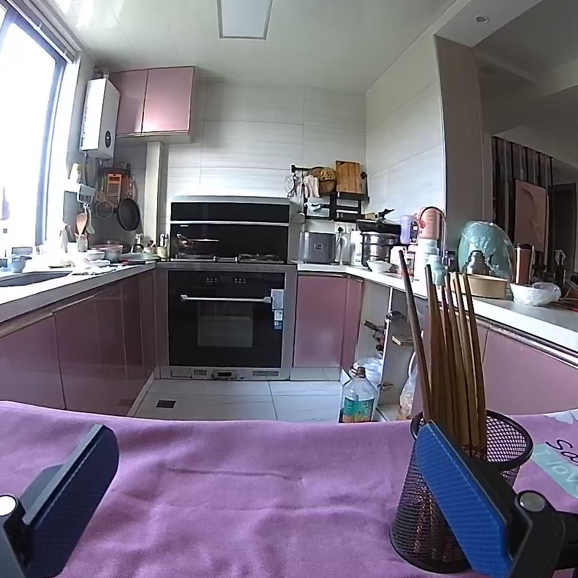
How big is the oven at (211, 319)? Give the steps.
Real size ≈ 85.0 cm
Opposite edges: (163, 319), (293, 321)
Size in pixels = √((293 - 163)² + (321 - 319)²) = 130 px
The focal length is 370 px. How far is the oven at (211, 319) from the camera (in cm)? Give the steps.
Depth = focal length × real size / size in pixels = 370 × 85.0 / 130 = 241.9 cm
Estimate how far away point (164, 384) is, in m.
2.32
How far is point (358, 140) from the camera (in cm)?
273.9
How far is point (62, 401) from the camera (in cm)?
96.0
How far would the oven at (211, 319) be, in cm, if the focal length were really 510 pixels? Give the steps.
Depth = focal length × real size / size in pixels = 510 × 85.0 / 130 = 333.5 cm
